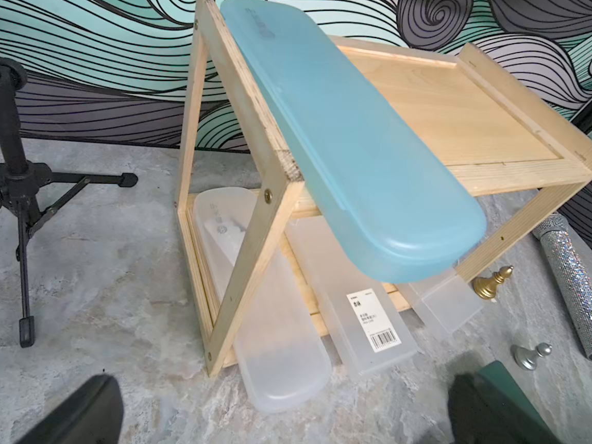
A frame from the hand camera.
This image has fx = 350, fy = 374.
Compared with the jaws, the teal-blue case at (344,136) is off to the right.
The forward distance from the fingertips along the tool axis to the teal-blue case at (344,136) is 0.115 m.
